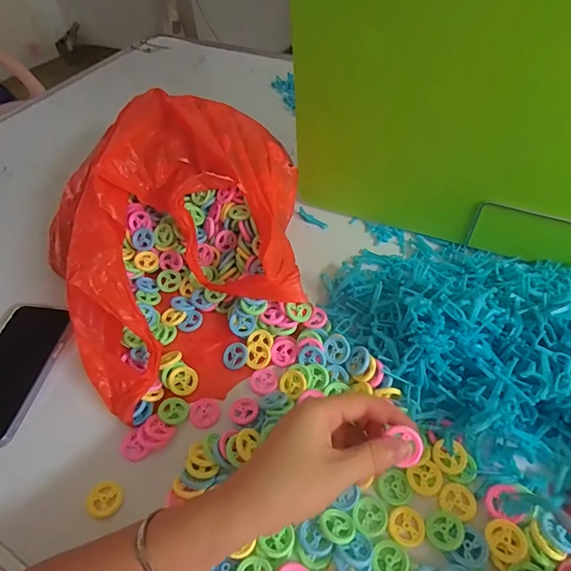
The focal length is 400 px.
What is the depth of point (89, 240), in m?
0.413
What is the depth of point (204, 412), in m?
0.404
